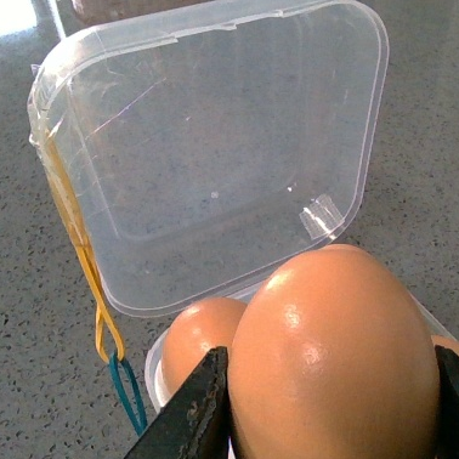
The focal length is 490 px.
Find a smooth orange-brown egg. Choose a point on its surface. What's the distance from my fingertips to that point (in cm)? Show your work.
Where the fingertips would meet: pixel (317, 365), depth ~ 10.0 cm
Smooth orange-brown egg: pixel (204, 327), depth ~ 14.8 cm
Ahead = object depth - fingertip depth = 14.8 - 10.0 = 4.8 cm
Right of the fingertips ~ -3.1 cm
Down from the fingertips ~ -0.1 cm
Distance = sqrt(ahead**2 + right**2 + down**2) = sqrt(4.8**2 + (-3.1)**2 + (-0.1)**2) = 5.7 cm
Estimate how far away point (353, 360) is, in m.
0.082
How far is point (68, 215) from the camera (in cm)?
12.7
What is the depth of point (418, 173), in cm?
31.1
